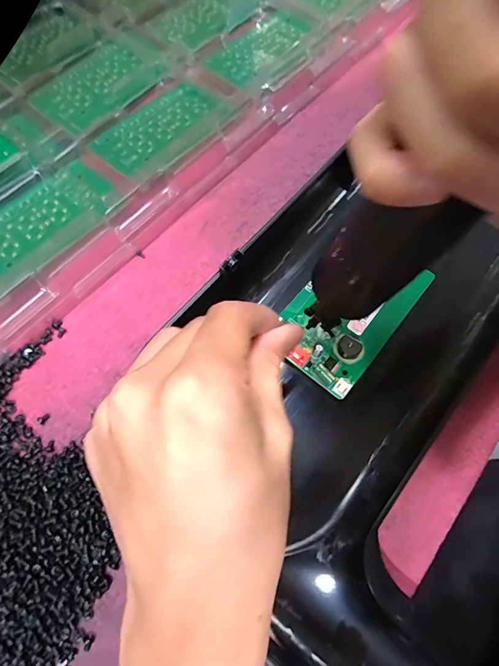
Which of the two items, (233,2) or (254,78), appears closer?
(254,78)

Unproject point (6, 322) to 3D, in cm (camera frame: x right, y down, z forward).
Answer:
(-14.6, -0.6, 24.6)

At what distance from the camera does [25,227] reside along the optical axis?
0.267 m

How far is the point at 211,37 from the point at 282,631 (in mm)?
408

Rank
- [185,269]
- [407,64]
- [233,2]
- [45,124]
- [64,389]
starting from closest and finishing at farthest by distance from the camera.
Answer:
[407,64] < [64,389] < [185,269] < [45,124] < [233,2]

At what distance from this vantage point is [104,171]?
0.286m

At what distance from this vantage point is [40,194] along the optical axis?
0.280 metres

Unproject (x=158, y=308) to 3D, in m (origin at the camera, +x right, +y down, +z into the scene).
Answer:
(-0.058, -0.016, 0.260)

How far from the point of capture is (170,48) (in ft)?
1.079

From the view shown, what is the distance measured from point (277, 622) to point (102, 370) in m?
0.159

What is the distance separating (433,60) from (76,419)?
8.93 inches

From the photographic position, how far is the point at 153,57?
1.065ft

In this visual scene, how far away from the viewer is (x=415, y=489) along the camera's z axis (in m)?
0.226

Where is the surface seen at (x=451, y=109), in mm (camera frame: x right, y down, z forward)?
(44, -48, 89)

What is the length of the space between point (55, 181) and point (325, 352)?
217 millimetres

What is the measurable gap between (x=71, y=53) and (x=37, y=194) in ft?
0.449

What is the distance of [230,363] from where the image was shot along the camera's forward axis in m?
0.132

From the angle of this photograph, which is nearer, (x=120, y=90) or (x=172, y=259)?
(x=172, y=259)

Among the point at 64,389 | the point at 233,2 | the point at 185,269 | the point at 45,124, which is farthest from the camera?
the point at 233,2

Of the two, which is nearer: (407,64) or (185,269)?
(407,64)

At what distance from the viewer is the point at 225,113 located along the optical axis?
30.3 centimetres

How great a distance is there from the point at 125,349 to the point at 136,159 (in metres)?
0.137

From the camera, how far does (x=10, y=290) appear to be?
0.249 metres
